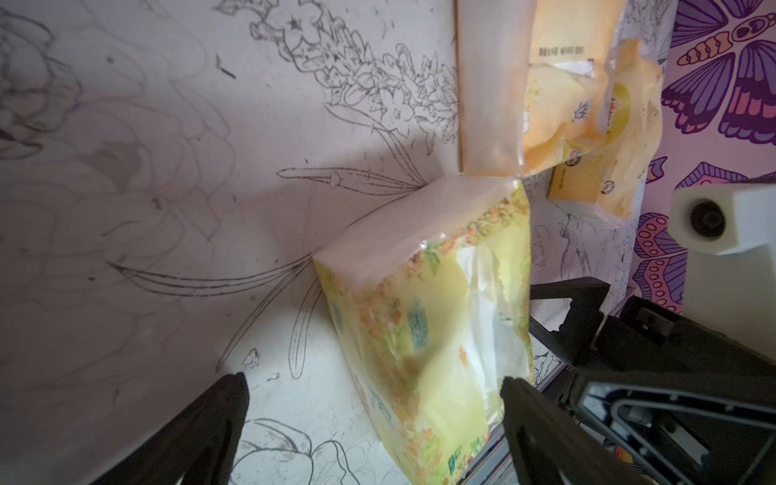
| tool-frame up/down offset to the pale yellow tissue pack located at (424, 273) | up: 0.03 m |
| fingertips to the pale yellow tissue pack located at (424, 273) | 0.04 m |
